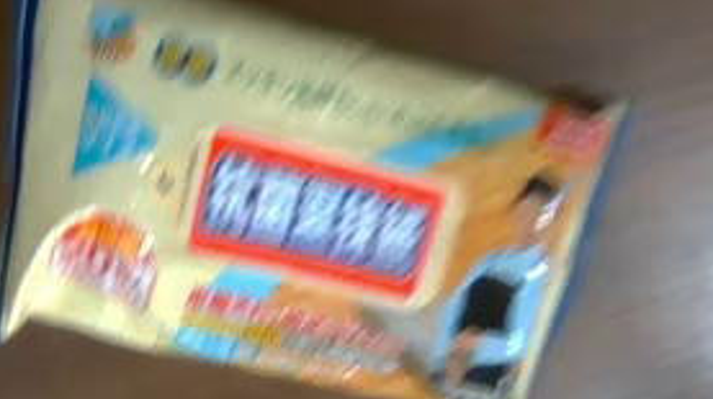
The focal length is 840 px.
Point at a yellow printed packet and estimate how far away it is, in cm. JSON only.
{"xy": [307, 202], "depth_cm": 29.6}
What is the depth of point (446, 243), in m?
0.31
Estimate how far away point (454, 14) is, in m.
0.32
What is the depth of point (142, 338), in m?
0.31
